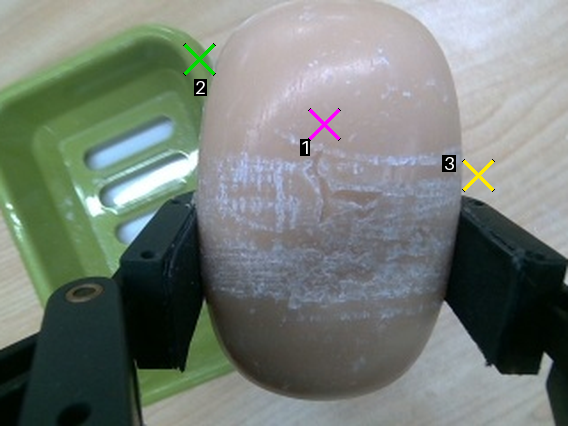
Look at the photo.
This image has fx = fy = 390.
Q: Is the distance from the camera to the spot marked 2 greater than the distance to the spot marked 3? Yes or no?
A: no
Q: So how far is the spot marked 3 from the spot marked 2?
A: Best guess: 126 mm.
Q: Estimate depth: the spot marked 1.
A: The camera is 68 mm from the spot marked 1.
